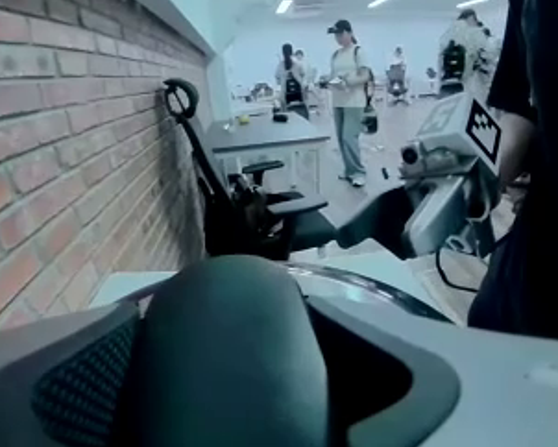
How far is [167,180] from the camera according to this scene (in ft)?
3.31

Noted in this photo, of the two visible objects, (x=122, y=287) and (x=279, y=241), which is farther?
(x=279, y=241)

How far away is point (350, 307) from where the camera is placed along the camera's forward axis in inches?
4.34

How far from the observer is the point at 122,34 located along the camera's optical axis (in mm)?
613

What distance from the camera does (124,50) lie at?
2.058 ft

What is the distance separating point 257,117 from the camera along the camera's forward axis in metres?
2.43

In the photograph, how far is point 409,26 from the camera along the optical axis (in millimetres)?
4411

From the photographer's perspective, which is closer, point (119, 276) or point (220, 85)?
point (119, 276)

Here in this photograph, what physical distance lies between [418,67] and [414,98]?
2.025 ft

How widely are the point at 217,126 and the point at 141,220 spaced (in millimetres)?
1594

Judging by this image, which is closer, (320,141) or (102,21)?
(102,21)

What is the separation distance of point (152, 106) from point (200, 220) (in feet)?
2.65

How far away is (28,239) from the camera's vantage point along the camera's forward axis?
0.31 meters

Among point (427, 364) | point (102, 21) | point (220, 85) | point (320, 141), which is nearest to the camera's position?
point (427, 364)

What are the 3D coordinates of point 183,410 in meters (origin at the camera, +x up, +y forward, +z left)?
(-0.058, 0.077, 0.026)

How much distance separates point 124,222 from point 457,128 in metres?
0.69

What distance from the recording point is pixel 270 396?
84 millimetres

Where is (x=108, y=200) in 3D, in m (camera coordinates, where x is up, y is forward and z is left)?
(0.041, 0.557, 0.384)

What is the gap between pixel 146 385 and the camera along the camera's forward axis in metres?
0.09

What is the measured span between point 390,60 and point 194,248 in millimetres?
5320

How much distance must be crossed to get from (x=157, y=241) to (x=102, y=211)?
350 millimetres

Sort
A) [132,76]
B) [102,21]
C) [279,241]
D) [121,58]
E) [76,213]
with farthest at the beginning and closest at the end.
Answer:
[279,241] > [132,76] > [121,58] > [102,21] > [76,213]

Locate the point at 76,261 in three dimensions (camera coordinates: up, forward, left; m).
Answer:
(-0.085, 0.432, 0.360)
